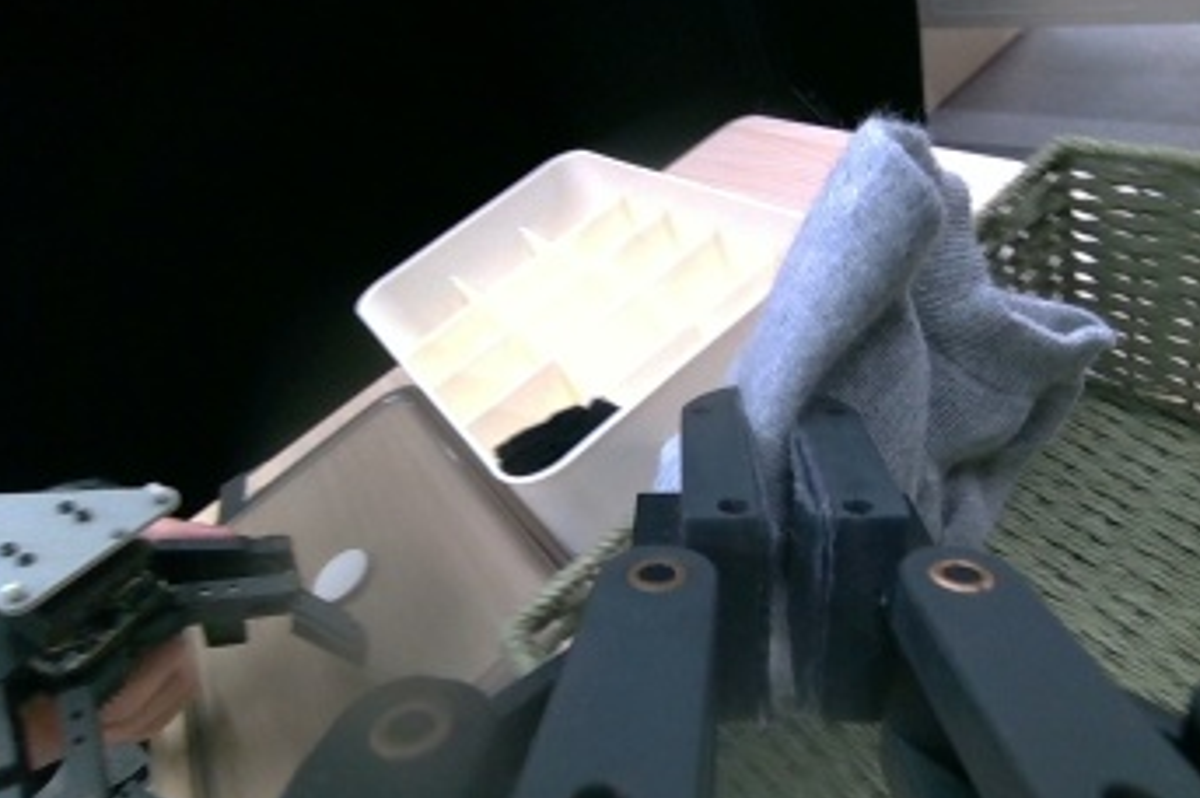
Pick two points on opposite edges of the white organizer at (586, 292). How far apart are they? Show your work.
Physical span ≈ 20.1 cm
Edges: (466, 439), (716, 189)
Span in the image = √((716 - 466)² + (439 - 189)²) = 354 px
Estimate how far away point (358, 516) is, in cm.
47.7
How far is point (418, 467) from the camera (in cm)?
48.9
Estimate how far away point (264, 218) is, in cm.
117.1
